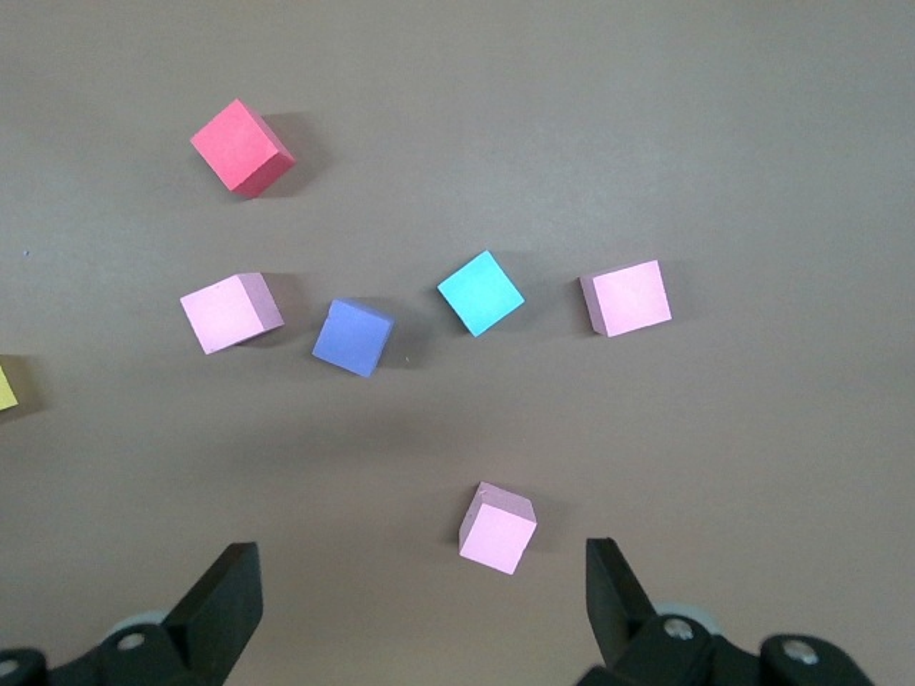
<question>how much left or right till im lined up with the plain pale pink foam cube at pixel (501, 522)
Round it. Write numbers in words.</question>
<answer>Right two inches</answer>
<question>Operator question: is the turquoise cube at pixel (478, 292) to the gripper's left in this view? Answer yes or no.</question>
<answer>No</answer>
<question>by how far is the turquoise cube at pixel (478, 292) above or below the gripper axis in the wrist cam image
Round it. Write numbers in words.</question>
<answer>Up three inches</answer>
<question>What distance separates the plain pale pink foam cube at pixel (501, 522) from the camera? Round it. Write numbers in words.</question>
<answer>Twenty-two inches</answer>
